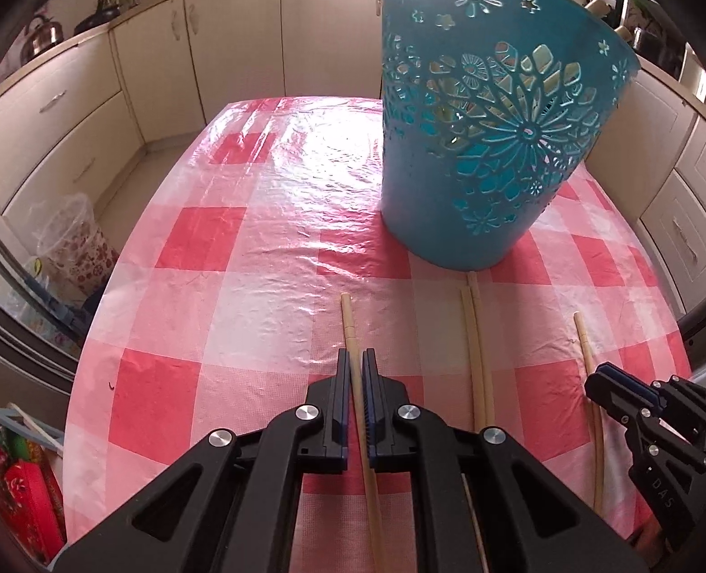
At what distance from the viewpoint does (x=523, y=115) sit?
7.2cm

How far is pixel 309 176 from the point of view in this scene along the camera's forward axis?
0.670ft

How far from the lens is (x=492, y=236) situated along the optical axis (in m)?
0.14

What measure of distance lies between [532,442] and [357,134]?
28.4 centimetres

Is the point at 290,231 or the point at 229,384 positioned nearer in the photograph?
the point at 229,384

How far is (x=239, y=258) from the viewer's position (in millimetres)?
158

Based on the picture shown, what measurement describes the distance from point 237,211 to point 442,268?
14.3 cm

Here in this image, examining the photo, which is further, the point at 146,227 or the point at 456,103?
the point at 146,227

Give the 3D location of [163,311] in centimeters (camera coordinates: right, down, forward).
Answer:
(-10.9, 1.4, 13.4)

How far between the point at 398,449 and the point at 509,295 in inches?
5.16

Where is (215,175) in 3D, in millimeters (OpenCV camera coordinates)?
(-114, -92, 198)

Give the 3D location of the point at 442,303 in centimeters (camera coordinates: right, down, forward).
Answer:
(5.0, 0.9, 15.1)

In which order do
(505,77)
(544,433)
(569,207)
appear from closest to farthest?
1. (505,77)
2. (544,433)
3. (569,207)

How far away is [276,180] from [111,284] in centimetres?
14.6

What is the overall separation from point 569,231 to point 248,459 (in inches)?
11.14

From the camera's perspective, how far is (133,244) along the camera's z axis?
153 mm

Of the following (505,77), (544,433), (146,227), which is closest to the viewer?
(505,77)

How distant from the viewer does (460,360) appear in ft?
0.44

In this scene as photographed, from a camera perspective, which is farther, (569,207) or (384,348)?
(569,207)

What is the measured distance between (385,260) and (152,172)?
1.27 meters

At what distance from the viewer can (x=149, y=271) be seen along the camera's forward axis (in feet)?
0.48

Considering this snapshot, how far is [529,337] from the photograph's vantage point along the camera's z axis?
14.1cm

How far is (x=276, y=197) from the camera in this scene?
18.8 cm
